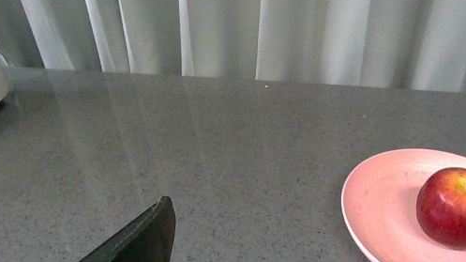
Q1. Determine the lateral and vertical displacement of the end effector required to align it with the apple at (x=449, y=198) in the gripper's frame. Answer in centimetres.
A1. Right: 14.9 cm, down: 16.6 cm.

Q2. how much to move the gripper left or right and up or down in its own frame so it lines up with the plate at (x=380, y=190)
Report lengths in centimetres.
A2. Right: 10.5 cm, down: 22.0 cm.

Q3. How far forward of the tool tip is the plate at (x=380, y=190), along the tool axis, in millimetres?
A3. About 285 mm.

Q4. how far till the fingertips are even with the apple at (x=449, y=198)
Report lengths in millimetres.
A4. About 205 mm.

